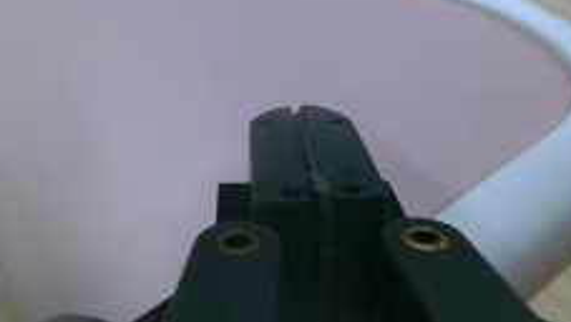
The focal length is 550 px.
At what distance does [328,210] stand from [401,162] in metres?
0.03

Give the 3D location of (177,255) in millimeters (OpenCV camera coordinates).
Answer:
(-19, 16, 94)

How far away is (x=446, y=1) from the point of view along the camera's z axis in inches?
5.86

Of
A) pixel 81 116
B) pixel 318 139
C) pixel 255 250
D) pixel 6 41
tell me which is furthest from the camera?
pixel 6 41

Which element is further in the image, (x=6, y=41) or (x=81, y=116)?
(x=6, y=41)

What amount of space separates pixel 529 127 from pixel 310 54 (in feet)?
0.17

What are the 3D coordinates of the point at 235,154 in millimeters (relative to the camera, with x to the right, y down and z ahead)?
(-10, -1, 103)

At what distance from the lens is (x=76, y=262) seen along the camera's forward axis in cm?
9.5

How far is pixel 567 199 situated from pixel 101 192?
0.09 meters

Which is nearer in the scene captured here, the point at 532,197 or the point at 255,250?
the point at 255,250

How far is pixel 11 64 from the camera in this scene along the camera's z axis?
0.13 metres

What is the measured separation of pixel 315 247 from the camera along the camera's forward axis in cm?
7.8

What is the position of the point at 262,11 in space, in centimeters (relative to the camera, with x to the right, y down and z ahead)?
(-0.6, -4.0, 14.5)

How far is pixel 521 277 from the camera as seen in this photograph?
111 millimetres

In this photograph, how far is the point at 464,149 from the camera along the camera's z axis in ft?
0.40

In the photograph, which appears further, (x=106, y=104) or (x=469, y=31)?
(x=469, y=31)

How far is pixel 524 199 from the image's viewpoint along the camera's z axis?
115 millimetres

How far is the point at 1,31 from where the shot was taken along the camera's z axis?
0.465 ft

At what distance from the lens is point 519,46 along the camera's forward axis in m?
0.14

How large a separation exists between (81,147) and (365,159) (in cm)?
5.7

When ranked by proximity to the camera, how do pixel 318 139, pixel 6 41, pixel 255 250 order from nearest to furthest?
pixel 255 250 → pixel 318 139 → pixel 6 41

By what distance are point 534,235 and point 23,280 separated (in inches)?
3.83

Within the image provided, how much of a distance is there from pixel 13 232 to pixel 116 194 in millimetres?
20
